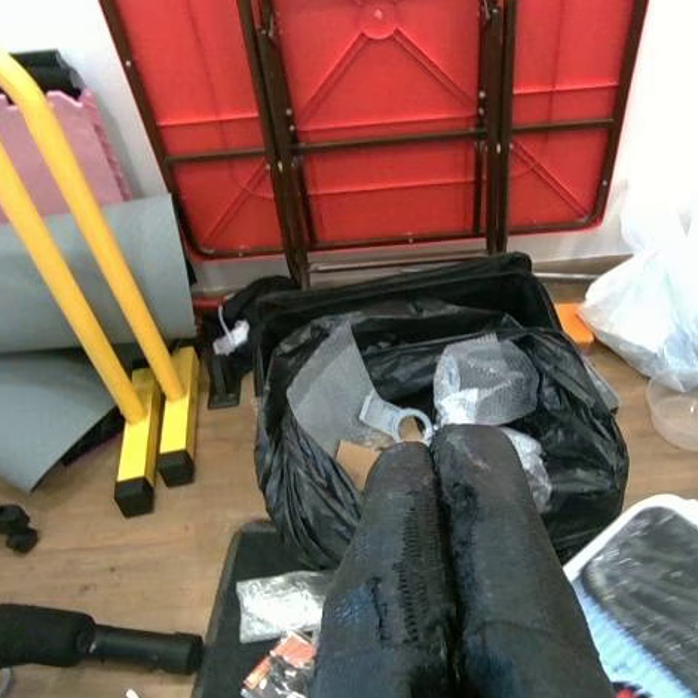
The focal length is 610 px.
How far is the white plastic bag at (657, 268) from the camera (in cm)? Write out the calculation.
Actual size ~ 32.3 cm
Edge pixels: (640, 372), (668, 205)
Size in pixels = sqrt((668 - 640)**2 + (372 - 205)**2) = 169 px
Depth = focal length * actual size / size in pixels = 610 * 32.3 / 169 = 116.6 cm
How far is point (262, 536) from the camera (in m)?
1.003
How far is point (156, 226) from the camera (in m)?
1.051
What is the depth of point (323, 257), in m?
1.247
